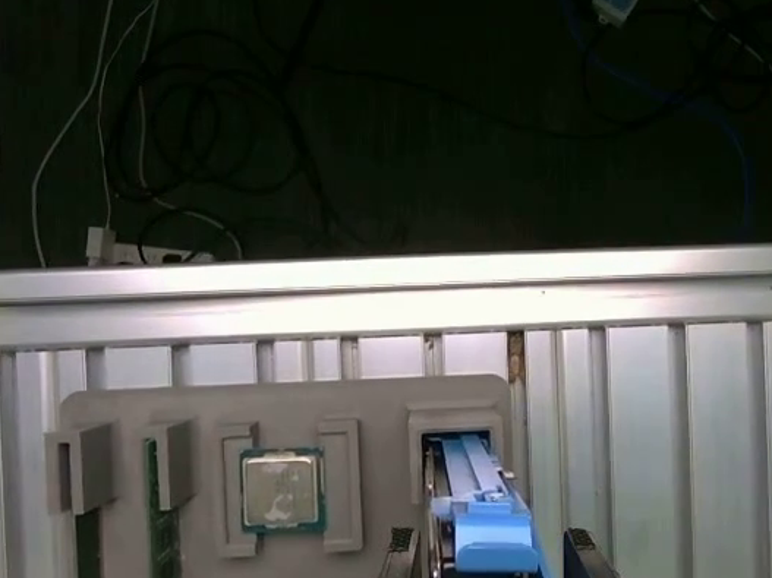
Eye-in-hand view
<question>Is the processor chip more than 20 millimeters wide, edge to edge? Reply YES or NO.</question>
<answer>YES</answer>
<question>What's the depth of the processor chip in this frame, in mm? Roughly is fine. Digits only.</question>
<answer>254</answer>
